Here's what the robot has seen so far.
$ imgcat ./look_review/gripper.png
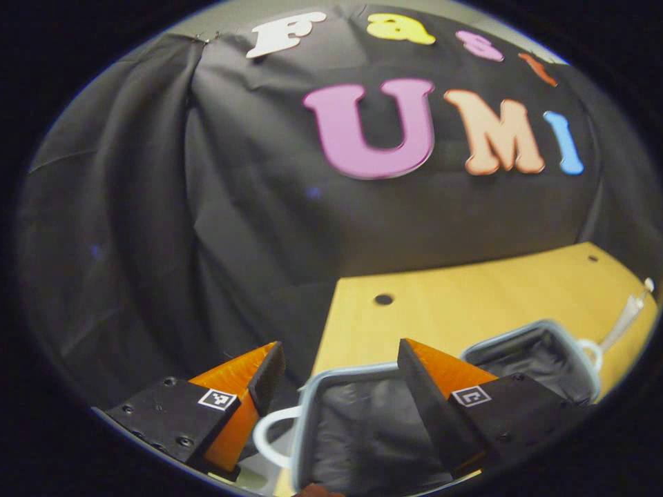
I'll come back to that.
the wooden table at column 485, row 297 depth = 45.2 centimeters
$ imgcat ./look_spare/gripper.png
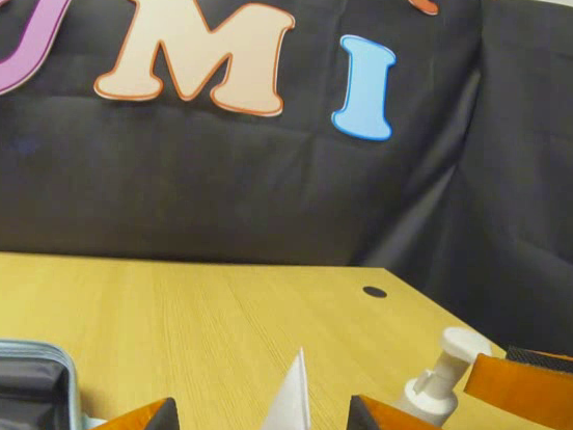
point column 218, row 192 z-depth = 59.9 centimeters
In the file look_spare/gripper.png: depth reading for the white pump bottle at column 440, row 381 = 15.9 centimeters
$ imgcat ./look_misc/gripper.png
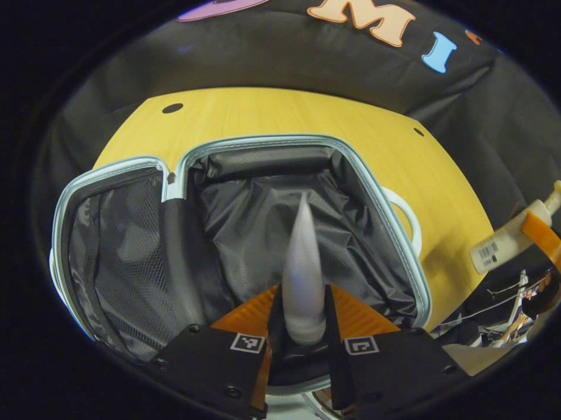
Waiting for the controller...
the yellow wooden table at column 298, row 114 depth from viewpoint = 40.0 centimeters
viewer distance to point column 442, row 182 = 39.7 centimeters
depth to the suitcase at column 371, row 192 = 20.5 centimeters
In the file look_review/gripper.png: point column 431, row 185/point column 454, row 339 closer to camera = point column 454, row 339
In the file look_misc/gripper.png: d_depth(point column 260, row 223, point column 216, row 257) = 3.2 centimeters
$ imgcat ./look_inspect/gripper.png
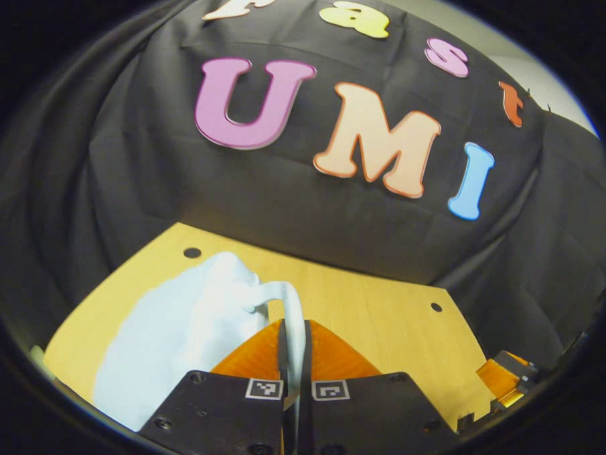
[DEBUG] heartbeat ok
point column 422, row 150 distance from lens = 48.4 centimeters
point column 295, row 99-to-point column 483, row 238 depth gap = 17.1 centimeters
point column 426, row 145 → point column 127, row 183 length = 94.2 centimeters
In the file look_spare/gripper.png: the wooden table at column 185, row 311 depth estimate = 43.1 centimeters
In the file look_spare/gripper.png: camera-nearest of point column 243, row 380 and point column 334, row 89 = point column 243, row 380
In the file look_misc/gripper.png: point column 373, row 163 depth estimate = 35.7 centimeters
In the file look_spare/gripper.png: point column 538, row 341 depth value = 63.2 centimeters
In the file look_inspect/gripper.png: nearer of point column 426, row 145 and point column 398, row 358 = point column 398, row 358
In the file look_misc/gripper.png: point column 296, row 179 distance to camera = 27.1 centimeters
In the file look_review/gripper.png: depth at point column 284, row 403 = 65.7 centimeters
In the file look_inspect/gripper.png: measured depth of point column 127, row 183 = 53.8 centimeters
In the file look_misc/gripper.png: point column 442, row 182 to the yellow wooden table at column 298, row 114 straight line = 47.0 centimeters
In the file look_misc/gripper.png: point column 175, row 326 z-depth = 11.7 centimeters
